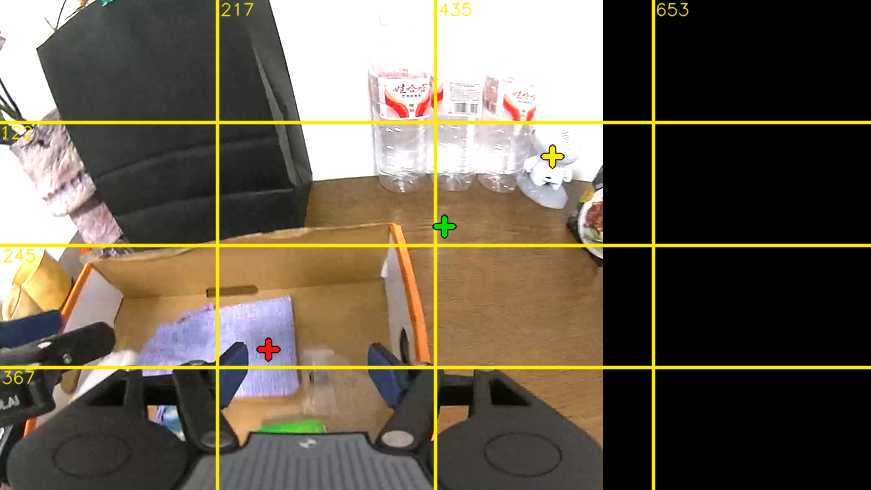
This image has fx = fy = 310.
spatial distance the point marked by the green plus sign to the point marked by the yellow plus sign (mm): 184
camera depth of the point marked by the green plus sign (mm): 318
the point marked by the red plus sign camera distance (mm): 242
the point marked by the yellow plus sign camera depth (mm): 277
